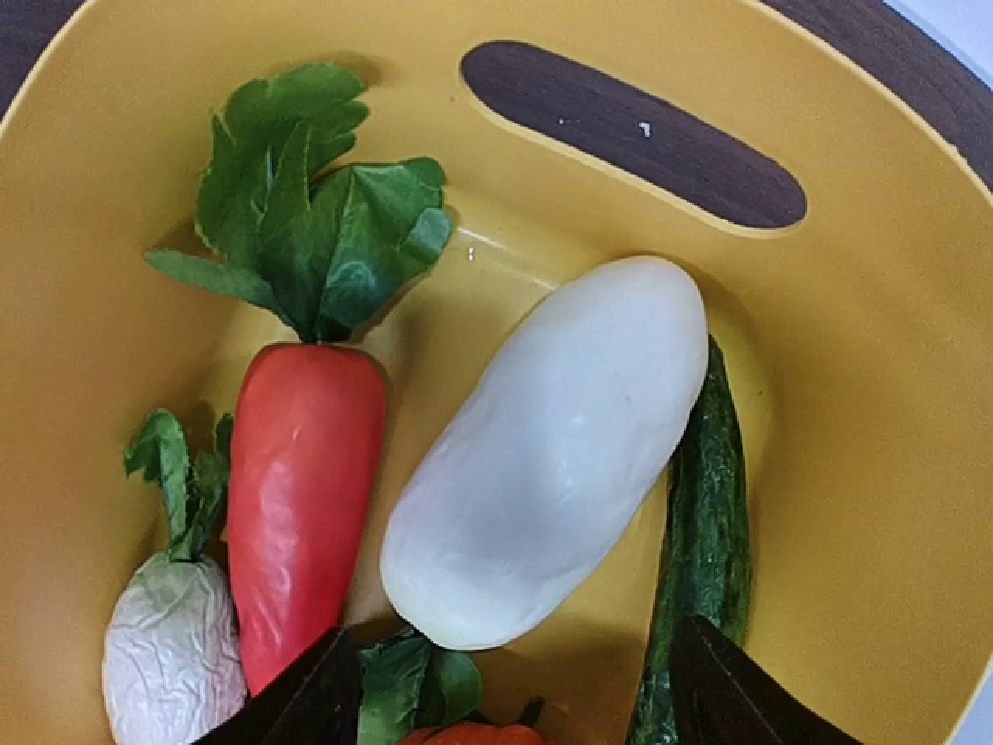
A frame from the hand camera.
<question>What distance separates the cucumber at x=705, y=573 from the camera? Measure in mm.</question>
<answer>Roughly 136 mm.</answer>
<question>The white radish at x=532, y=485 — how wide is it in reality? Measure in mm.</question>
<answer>About 51 mm.</answer>
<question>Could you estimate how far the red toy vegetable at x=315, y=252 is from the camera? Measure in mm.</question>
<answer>140 mm from the camera.</answer>
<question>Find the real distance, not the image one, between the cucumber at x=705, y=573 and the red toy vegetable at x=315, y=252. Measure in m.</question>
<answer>Roughly 0.144 m in a straight line.</answer>
